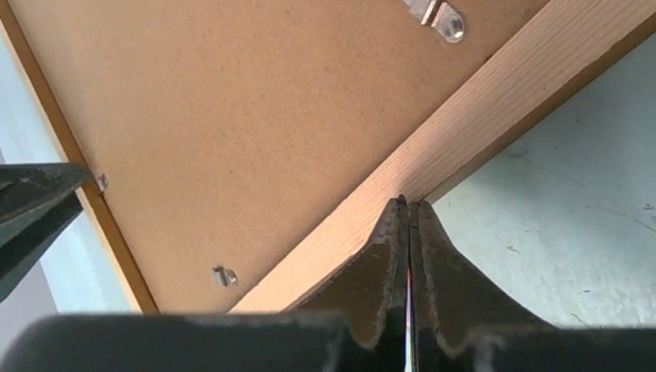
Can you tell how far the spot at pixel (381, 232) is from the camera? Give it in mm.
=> 117 mm.
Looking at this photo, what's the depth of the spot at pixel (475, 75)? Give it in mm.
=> It's 131 mm away.
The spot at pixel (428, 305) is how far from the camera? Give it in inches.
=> That's 3.2 in.
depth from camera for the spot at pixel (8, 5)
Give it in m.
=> Close to 0.418 m.
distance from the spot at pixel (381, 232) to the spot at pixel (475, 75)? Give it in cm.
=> 4.6 cm
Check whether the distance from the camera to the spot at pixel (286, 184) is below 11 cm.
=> No
